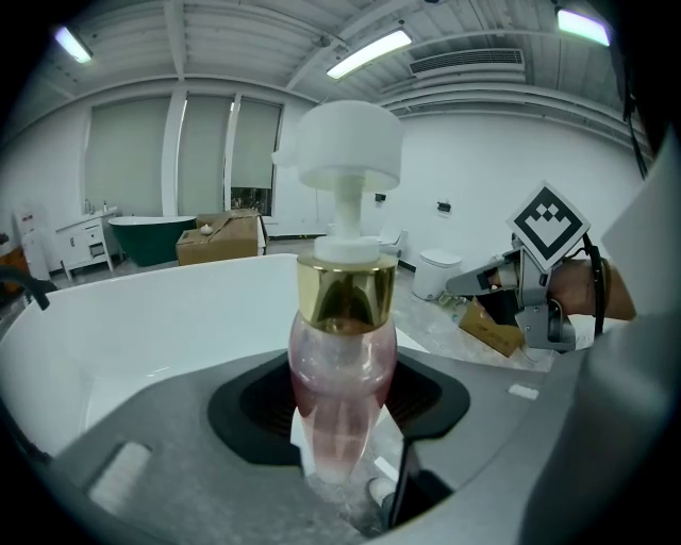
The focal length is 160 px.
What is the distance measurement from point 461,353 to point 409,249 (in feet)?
5.88

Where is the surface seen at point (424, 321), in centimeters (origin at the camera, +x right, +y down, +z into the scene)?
(78.8, 49.7, 136.0)

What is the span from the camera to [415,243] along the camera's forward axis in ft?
7.87

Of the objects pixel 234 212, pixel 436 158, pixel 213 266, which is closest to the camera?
pixel 213 266

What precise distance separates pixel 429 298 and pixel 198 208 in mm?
3638

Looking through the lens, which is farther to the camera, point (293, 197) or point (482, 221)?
point (293, 197)

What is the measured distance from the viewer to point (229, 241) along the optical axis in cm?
128.0

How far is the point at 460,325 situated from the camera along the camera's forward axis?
1319 mm

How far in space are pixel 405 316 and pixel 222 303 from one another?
55.72 inches

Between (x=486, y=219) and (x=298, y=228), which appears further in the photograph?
(x=298, y=228)

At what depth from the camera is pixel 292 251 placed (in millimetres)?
2575

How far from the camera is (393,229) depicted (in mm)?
2328

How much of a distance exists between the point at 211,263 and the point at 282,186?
269.6cm

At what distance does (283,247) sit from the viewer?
273.6 centimetres

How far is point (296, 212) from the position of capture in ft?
10.10

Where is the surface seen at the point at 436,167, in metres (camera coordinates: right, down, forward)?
(1.403, -1.456, 1.890)

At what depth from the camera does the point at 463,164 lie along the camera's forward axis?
159.5 cm
